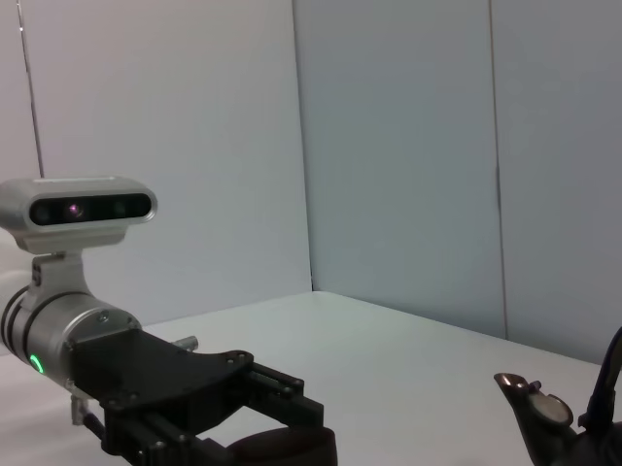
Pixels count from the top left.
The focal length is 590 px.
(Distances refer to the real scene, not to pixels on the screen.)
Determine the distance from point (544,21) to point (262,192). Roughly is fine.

roughly 49 cm

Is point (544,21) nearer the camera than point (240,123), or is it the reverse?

point (544,21)

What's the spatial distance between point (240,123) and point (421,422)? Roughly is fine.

roughly 58 cm

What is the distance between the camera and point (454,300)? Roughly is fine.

roughly 78 cm

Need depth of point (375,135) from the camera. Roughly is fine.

roughly 85 cm

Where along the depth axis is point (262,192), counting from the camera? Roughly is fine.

roughly 96 cm

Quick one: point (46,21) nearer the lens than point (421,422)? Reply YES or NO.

NO

